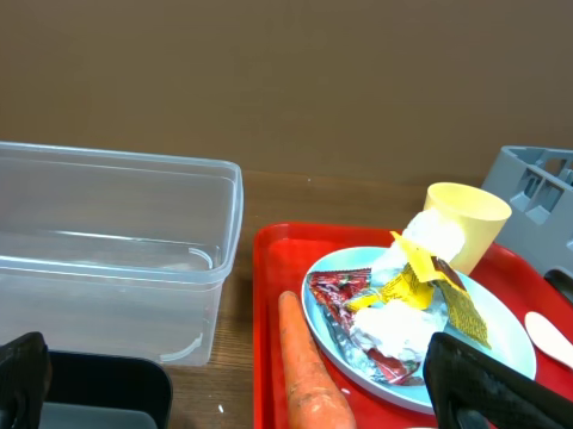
Relative to the gripper, the plate seen at column 511, row 350 is on the right.
Measured along the approach axis, the fingertips are short of the plate seen at column 511, row 350 by 15.6 cm.
Right now, the red tray seen at column 291, row 244 is 35.0 cm from the gripper tips.
